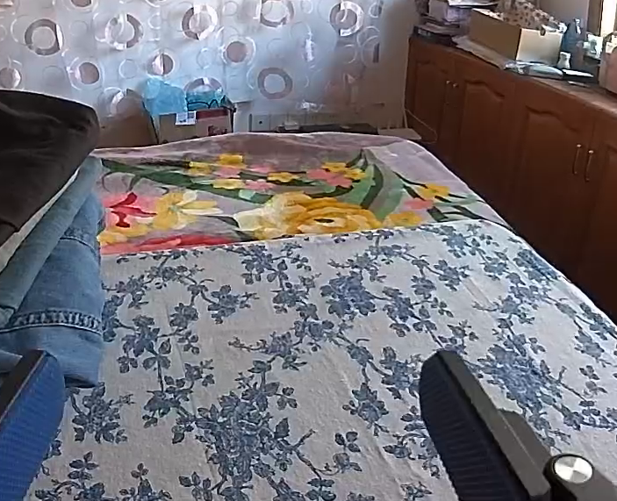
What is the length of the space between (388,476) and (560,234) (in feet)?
5.193

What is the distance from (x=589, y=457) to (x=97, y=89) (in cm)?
212.5

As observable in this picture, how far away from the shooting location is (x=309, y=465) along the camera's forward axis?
1.096 ft

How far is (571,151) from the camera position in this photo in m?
1.588

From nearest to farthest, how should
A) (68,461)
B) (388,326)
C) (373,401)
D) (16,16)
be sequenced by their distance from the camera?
(68,461) < (373,401) < (388,326) < (16,16)

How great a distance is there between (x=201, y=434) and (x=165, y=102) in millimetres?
1893

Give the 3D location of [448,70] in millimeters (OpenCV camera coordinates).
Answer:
(594, -734, 2124)

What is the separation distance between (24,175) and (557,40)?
1986 millimetres

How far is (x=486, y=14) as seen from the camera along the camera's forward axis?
75.32 inches

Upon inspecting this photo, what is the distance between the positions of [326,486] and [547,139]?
5.459 ft

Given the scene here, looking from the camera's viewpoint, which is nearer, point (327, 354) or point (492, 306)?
point (327, 354)

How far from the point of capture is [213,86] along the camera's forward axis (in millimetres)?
2168

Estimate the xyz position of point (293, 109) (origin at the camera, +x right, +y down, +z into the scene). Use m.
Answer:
(-0.058, -0.609, 2.300)

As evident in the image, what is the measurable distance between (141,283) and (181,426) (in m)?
0.182

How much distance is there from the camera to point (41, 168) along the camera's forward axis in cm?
35.2

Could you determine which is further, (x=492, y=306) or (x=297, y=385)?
(x=492, y=306)

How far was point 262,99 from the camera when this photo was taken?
7.372 feet

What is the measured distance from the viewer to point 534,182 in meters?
1.774

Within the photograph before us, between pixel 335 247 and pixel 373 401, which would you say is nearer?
pixel 373 401

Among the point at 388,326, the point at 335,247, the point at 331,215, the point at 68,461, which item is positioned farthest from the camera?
the point at 331,215

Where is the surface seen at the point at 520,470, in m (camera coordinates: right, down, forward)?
(0.035, 0.035, 0.078)

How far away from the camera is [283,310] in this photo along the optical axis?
0.479 meters

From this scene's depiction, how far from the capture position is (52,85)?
1.930 metres
